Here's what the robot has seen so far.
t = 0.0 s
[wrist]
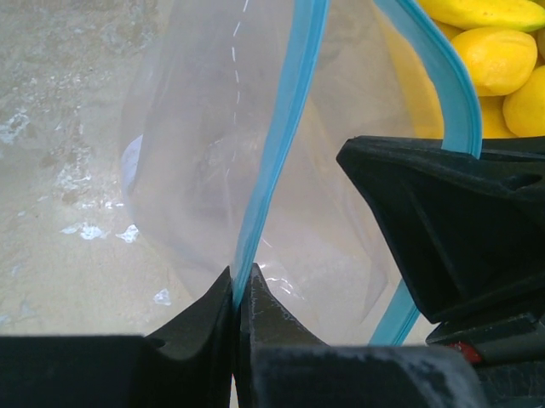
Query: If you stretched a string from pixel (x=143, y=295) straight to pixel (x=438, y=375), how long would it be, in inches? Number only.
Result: 13.8
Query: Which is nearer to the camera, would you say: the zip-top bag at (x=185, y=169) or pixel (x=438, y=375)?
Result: pixel (x=438, y=375)
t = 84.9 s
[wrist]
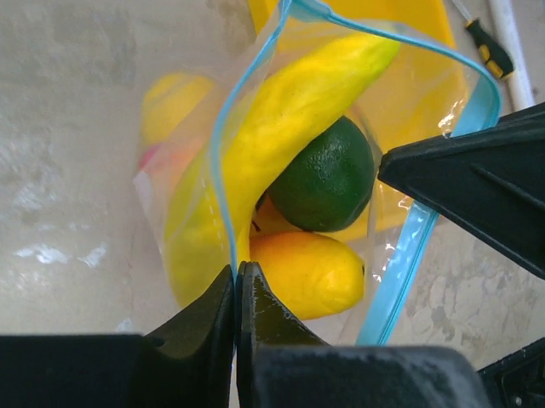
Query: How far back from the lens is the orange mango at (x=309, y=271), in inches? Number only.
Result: 7.4
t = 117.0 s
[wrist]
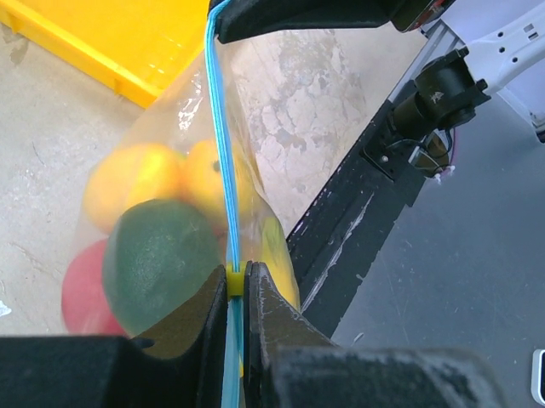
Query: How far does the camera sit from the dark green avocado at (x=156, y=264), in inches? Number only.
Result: 6.9
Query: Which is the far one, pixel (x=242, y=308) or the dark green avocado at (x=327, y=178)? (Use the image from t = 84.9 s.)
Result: dark green avocado at (x=327, y=178)
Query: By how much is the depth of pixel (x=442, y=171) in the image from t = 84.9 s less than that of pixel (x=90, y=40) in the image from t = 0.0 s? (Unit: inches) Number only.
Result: 6.4
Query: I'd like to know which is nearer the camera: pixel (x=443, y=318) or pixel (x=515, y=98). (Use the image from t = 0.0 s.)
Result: pixel (x=443, y=318)
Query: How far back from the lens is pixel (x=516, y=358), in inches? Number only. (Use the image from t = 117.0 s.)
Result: 21.2
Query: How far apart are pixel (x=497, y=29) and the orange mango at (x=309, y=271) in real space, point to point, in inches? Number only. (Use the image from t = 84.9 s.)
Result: 23.4
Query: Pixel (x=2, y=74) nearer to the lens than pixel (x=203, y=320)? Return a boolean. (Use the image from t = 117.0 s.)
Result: False
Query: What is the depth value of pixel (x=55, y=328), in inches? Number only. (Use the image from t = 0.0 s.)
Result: 13.1
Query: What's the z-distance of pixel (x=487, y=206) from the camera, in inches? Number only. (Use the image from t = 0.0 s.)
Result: 4.5
